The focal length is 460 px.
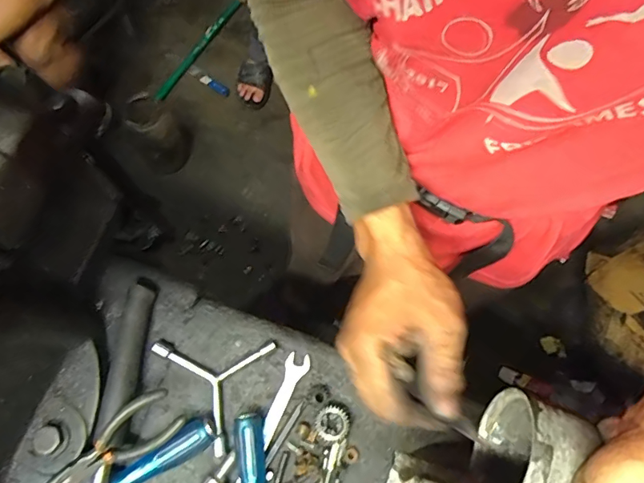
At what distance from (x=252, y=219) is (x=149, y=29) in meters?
0.854

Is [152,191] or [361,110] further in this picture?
[152,191]

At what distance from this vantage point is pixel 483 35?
0.792 feet

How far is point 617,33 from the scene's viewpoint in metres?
0.228

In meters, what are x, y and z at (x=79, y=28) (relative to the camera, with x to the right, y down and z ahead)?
(-0.654, -0.574, 1.186)

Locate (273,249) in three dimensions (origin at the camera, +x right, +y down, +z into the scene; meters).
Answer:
(-0.154, 0.025, 1.408)

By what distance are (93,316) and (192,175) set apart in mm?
1102

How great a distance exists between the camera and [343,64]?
1.111 ft

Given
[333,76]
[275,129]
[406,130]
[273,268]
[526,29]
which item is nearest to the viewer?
[526,29]

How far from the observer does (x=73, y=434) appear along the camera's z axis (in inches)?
16.04

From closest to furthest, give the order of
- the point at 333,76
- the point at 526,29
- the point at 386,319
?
1. the point at 526,29
2. the point at 386,319
3. the point at 333,76

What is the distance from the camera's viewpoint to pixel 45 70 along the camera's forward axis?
3.660 ft

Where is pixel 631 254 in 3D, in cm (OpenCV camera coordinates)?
(76.2, 3.3, 122.4)

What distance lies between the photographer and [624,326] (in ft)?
3.776

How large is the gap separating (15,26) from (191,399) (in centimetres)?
99.5

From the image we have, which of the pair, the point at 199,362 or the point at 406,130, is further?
the point at 199,362

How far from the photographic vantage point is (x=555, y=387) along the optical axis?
4.364 feet

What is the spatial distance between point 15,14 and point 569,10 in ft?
3.760

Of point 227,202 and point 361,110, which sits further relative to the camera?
point 227,202

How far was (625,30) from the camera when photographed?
22.6 cm

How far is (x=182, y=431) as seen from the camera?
421mm

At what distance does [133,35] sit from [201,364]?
152.6 centimetres

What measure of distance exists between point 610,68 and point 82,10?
4.300 feet
